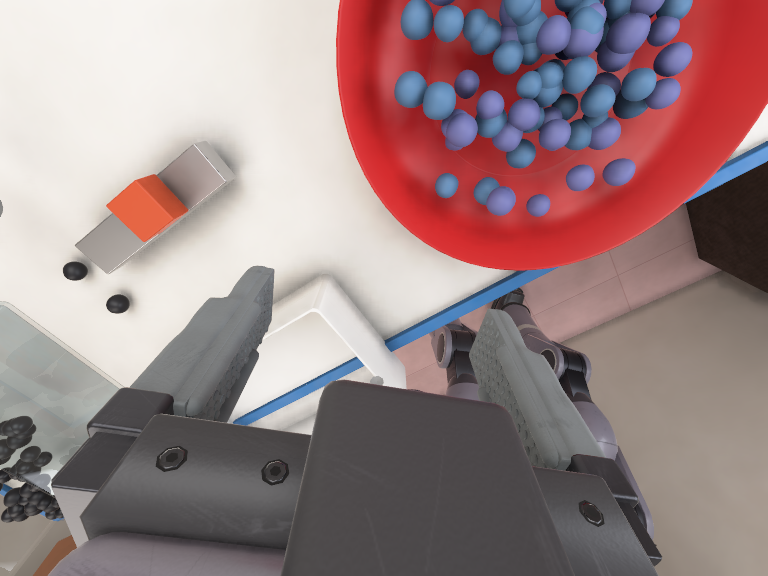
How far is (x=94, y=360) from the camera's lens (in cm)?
58.2

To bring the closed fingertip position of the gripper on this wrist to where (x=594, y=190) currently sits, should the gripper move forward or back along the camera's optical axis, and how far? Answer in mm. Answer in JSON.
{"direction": "forward", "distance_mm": 259}

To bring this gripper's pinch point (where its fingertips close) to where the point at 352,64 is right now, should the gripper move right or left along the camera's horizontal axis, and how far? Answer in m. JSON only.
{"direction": "left", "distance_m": 0.027}

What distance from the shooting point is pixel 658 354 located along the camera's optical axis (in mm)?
1204

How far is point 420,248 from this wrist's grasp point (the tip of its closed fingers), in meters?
0.335

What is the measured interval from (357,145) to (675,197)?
34.1 cm

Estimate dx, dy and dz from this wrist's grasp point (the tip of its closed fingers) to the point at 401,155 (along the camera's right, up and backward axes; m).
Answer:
(0.023, 0.164, -0.239)

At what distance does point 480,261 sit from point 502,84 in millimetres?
196

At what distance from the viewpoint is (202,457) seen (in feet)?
0.200

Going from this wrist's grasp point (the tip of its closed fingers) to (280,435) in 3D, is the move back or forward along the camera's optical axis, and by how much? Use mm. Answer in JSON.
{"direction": "back", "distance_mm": 90}

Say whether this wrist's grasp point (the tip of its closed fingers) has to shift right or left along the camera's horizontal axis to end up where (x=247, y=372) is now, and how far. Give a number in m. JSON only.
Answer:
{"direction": "left", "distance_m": 0.047}

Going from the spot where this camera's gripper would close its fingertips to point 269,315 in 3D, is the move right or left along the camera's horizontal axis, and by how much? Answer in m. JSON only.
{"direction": "left", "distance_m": 0.048}

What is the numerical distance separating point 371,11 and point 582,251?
33.2cm

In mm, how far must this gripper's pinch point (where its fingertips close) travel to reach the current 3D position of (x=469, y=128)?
235

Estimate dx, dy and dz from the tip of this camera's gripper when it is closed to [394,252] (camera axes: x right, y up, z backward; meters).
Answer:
(0.017, 0.062, -0.327)

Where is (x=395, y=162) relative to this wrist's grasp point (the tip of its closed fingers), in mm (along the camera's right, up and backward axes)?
(16, 155, -235)

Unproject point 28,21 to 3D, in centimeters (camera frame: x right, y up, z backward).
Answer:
(-37.3, 27.9, -36.2)

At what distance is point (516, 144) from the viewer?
33.2cm

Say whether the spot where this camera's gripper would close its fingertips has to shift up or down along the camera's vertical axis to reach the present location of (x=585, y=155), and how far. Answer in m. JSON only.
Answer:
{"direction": "up", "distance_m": 0.170}

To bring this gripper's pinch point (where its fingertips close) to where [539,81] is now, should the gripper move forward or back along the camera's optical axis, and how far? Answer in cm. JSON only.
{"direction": "forward", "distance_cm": 14.3}
